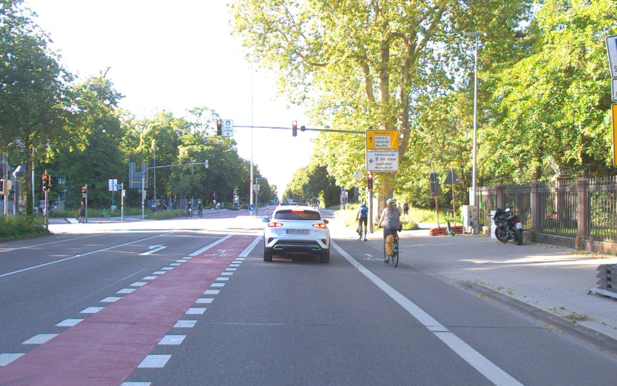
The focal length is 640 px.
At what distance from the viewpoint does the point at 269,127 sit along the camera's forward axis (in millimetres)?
35580

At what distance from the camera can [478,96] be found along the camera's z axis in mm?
35982

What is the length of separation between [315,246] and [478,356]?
1037cm

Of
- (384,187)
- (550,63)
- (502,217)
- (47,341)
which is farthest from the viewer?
(384,187)

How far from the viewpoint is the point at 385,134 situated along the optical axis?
35.2m

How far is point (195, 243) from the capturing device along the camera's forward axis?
2459 cm

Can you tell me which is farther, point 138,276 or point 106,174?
point 106,174

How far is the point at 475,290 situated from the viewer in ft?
39.6

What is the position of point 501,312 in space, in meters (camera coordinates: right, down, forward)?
(2.90, 1.71, 9.65)

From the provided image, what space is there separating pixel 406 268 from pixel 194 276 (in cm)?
577

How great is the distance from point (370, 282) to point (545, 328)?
5.12 metres

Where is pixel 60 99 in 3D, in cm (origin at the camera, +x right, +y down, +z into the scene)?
(-1246, -448, 3211)

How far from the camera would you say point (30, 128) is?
29.8 meters

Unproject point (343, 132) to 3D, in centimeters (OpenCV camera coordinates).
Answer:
(204, -332, 3733)

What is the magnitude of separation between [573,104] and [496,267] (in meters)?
5.54

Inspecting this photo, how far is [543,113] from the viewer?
64.3ft

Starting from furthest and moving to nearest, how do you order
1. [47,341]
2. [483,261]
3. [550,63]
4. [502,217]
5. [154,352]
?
[502,217] > [550,63] > [483,261] > [47,341] > [154,352]

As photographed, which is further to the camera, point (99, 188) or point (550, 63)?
point (99, 188)

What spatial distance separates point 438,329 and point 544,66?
13019 millimetres

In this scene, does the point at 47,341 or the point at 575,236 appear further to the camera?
the point at 575,236

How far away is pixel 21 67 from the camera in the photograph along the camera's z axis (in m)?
26.1

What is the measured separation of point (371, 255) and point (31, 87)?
16.0m

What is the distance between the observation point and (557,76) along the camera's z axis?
19.6 meters
